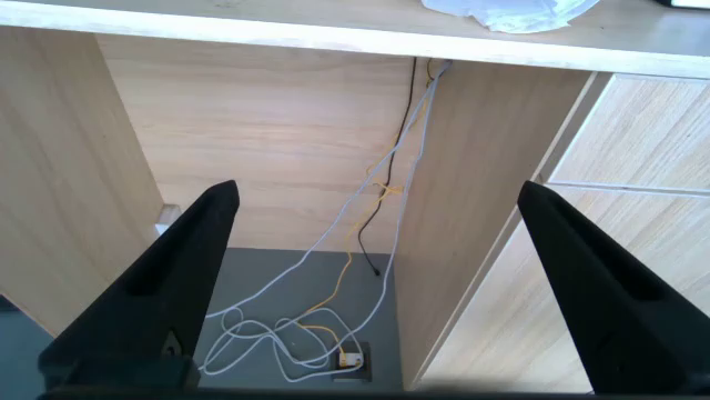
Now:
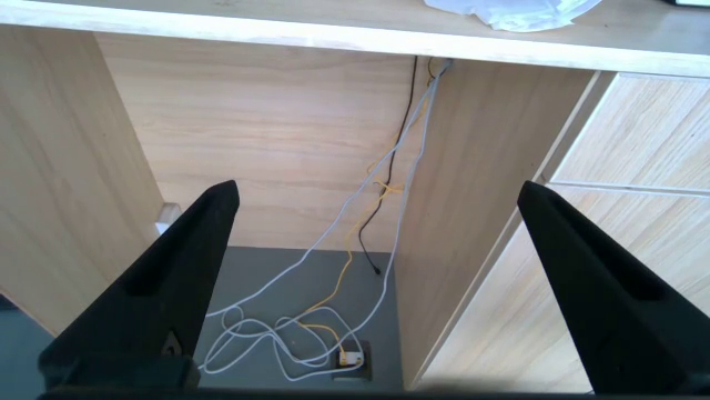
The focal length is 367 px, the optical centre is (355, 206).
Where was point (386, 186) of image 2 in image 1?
[386, 187]
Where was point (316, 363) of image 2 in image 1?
[316, 365]
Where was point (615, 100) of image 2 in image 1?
[611, 101]
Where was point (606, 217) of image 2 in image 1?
[604, 217]
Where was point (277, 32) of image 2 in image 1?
[277, 34]
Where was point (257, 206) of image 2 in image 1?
[257, 207]
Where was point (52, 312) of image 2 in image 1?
[52, 313]
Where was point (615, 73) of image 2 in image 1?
[611, 74]
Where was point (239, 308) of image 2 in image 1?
[238, 309]
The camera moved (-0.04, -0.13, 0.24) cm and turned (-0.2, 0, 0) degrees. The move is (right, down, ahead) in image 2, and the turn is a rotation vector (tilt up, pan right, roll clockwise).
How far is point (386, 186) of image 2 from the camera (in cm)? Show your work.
In image 1: (386, 187)
Lens distortion: small
With the camera's turn undone = (386, 187) rotated by (0.2, 0, 0) degrees = (386, 186)
Parallax in x = 386 - 386 = 0 px, too small to triangulate
Depth ≈ 111.5 cm
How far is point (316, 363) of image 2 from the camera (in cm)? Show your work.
In image 1: (316, 365)
Lens distortion: small
With the camera's turn undone = (316, 365) rotated by (0.2, 0, 0) degrees = (316, 363)
Parallax in x = 316 - 316 = 0 px, too small to triangulate
Depth ≈ 111.2 cm
